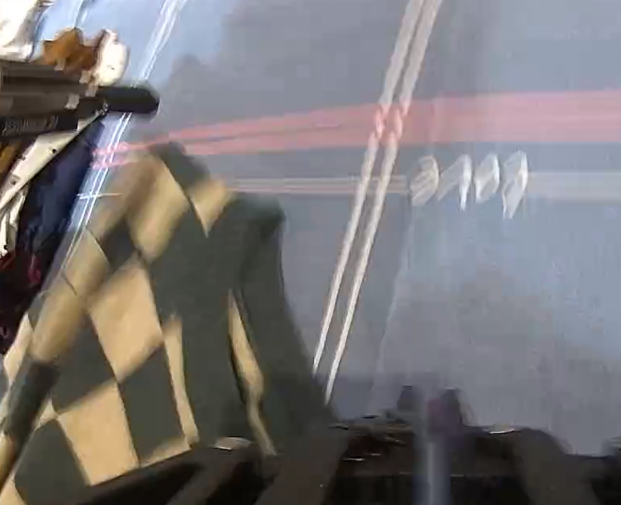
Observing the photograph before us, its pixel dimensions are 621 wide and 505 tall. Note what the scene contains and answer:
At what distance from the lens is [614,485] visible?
73mm

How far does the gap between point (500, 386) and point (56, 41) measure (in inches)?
22.24

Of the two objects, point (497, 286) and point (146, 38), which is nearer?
point (497, 286)

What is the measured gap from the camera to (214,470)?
0.272 ft

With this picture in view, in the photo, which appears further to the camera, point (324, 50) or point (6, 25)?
point (6, 25)

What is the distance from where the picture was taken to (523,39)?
0.27 meters

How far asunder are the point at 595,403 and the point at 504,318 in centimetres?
5.1

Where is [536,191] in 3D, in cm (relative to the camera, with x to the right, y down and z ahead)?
(9.4, -2.6, 23.5)

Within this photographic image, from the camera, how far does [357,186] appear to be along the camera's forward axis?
0.992 feet

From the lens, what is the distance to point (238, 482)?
0.08m

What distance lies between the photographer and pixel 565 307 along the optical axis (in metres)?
0.21

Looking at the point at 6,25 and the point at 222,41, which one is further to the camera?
the point at 6,25

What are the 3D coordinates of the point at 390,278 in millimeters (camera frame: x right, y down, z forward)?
(36, 12, 267)

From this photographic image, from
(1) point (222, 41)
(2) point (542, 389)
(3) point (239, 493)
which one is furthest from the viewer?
(1) point (222, 41)

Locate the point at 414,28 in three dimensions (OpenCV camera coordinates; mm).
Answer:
(57, -130, 324)

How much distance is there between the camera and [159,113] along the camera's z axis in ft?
1.57

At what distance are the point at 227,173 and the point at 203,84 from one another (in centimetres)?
10.8

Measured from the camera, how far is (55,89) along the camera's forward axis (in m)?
0.29

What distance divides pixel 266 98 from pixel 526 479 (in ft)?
1.14

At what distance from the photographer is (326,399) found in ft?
0.86

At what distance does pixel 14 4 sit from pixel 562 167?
760mm

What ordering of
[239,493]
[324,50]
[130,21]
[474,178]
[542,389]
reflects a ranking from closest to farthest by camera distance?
[239,493]
[542,389]
[474,178]
[324,50]
[130,21]

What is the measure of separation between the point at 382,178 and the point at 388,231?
3.1cm
